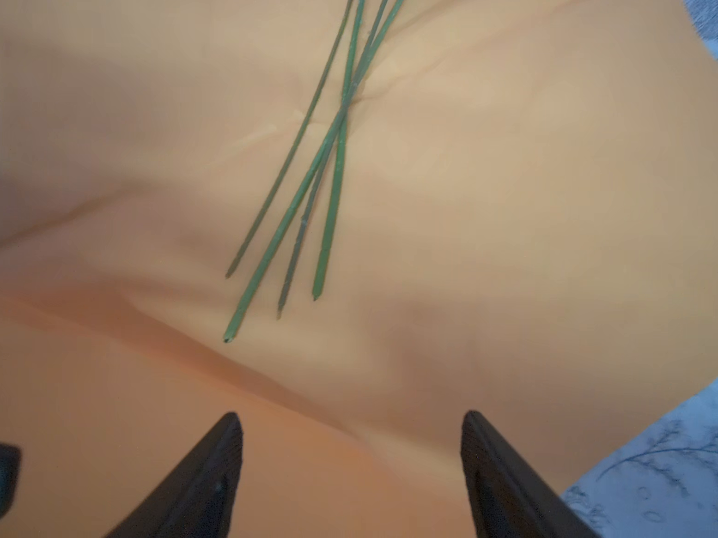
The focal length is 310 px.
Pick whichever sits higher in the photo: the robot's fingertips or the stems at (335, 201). the stems at (335, 201)
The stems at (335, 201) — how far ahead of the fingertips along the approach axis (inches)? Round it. 6 in
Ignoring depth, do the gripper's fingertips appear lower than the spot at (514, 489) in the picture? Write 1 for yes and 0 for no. 0
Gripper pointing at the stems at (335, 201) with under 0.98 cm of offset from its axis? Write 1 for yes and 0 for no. 0
